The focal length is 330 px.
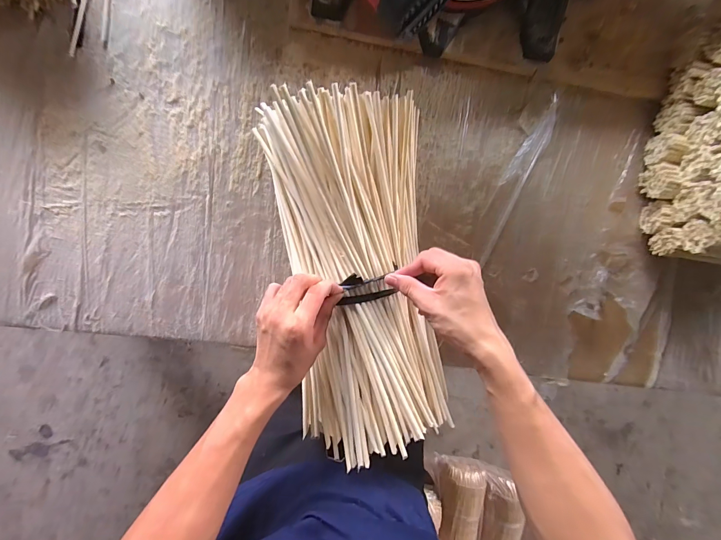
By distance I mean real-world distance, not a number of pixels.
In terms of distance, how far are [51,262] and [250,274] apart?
33.5cm

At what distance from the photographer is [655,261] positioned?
0.63 m

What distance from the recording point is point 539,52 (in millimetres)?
575

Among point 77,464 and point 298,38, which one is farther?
point 77,464

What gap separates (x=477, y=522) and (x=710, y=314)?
977 mm

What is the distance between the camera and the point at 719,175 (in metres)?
0.53

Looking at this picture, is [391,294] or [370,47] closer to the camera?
[391,294]

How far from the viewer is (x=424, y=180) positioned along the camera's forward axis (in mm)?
620

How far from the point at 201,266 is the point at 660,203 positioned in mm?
869

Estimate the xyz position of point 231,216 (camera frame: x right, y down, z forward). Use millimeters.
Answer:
(-235, -98, 595)

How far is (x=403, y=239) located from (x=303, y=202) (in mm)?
151

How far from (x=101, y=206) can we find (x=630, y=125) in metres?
0.99

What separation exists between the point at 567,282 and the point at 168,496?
709 millimetres

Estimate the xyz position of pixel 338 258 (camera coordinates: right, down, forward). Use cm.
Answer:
(-2.8, -1.5, 42.4)

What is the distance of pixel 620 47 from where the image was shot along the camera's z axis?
606 millimetres

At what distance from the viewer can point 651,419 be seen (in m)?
1.32

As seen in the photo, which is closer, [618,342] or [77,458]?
[618,342]

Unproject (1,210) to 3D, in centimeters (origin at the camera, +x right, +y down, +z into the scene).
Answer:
(-61.2, -10.1, 55.4)

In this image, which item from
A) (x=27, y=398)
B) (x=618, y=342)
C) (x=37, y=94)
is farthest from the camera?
(x=27, y=398)

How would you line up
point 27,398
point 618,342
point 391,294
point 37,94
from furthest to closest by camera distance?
point 27,398, point 618,342, point 37,94, point 391,294

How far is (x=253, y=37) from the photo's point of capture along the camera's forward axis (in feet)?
1.90

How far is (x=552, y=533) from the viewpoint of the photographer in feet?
1.02

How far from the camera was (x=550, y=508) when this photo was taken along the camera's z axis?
31.1 cm
